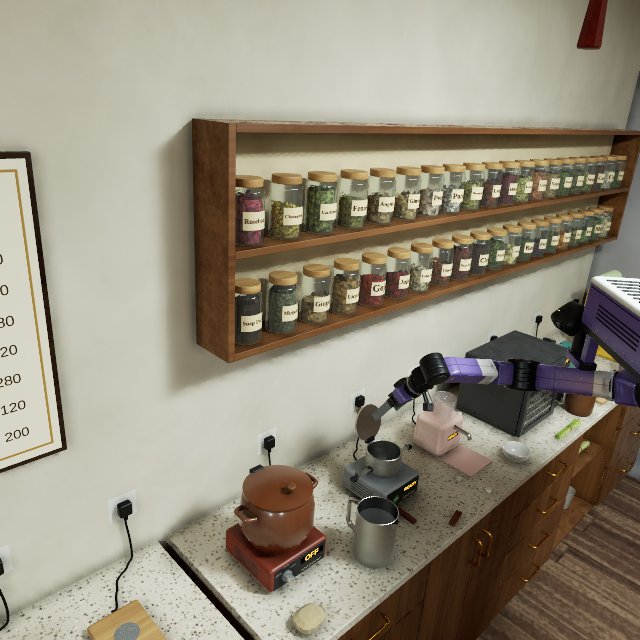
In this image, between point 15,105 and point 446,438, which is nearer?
point 15,105

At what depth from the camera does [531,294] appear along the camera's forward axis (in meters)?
2.96

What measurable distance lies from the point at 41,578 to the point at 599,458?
273.0 cm

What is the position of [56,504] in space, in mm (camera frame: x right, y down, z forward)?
(-649, 454, 1385)

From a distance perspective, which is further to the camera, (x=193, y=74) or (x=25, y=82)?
(x=193, y=74)

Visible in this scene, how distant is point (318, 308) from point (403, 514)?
0.73 m

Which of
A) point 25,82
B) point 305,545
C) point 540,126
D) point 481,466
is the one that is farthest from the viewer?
point 540,126

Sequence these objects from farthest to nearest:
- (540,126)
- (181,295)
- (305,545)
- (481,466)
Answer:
(540,126) > (481,466) > (305,545) > (181,295)

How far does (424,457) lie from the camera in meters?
2.12

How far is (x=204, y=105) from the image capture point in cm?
133.0

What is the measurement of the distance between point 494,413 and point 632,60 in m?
2.05

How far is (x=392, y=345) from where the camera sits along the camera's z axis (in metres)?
2.20

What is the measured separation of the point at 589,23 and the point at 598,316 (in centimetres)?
109.9

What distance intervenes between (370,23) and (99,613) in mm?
1741

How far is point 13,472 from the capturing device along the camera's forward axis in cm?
128.3

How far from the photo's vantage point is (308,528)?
1.52 metres

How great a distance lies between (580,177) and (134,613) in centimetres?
250.4

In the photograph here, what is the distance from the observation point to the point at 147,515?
159.9cm

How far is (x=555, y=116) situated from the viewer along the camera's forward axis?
100.00 inches

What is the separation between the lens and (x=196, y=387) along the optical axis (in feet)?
5.18

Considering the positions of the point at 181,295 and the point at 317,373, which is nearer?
the point at 181,295

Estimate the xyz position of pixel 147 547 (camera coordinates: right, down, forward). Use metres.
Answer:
(-0.497, 0.655, 1.621)

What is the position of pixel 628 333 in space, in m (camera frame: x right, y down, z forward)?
(0.711, 0.031, 1.297)
